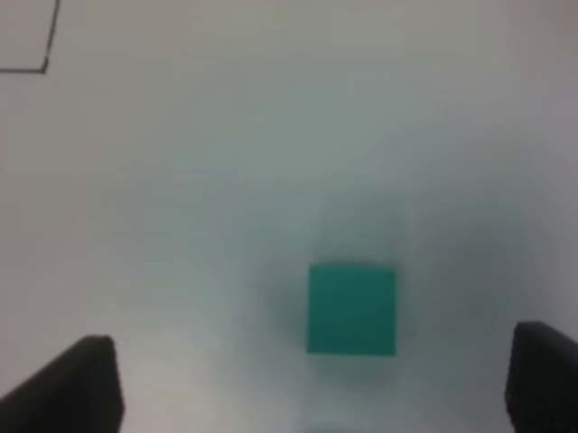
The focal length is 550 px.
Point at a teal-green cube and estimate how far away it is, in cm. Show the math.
Position in the image: (352, 297)
Edges: (309, 308), (395, 310)
Size in pixels = sqrt((395 - 309)^2 + (310 - 308)^2) = 86 px
True size ≈ 3.8 cm
Distance from the camera = focal length * true size / size in pixels = 550 * 3.8 / 86 = 24.3 cm
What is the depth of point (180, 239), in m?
0.276
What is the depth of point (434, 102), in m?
0.295
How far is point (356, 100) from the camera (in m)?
0.295
